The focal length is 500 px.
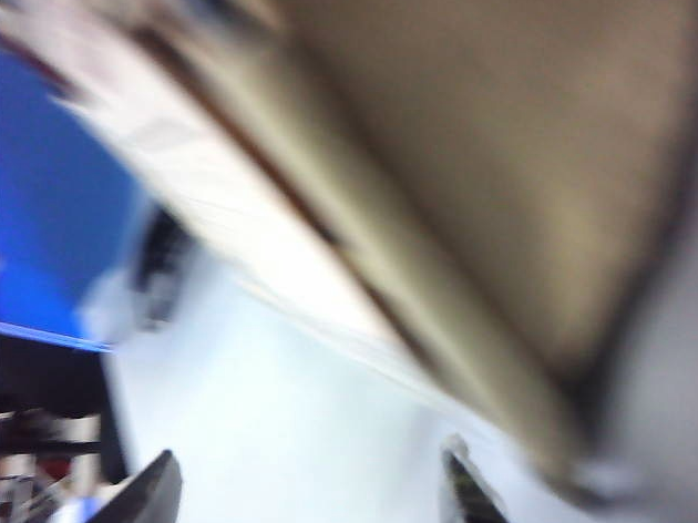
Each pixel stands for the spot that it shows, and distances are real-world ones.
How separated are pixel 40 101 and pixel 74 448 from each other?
1.516 meters

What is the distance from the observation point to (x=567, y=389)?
0.409 ft

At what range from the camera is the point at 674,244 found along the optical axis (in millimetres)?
115

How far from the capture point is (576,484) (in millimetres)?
116

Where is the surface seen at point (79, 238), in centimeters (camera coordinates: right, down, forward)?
(-27.9, -2.4, 52.8)

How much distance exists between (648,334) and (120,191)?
1.755ft

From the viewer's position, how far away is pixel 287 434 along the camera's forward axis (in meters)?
0.222

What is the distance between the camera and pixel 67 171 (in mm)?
513

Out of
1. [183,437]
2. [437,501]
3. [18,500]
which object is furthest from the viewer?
[18,500]

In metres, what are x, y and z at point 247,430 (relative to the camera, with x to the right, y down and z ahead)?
(-0.050, 0.084, 0.252)

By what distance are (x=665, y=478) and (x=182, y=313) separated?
354 millimetres

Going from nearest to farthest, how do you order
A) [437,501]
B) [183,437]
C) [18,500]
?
[437,501]
[183,437]
[18,500]

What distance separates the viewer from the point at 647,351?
0.113 metres

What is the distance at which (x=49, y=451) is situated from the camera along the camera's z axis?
1.695 m

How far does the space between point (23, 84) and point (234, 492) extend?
0.451m

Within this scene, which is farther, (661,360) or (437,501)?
(437,501)

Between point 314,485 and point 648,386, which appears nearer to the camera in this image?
point 648,386

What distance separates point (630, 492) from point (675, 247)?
0.055 metres

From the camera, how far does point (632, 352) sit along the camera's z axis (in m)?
0.116

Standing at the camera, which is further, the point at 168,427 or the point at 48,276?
the point at 48,276

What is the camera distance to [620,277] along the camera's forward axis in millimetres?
121

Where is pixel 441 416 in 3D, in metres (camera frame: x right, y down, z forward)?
(0.029, 0.048, 0.156)

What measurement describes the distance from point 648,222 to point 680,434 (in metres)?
0.048
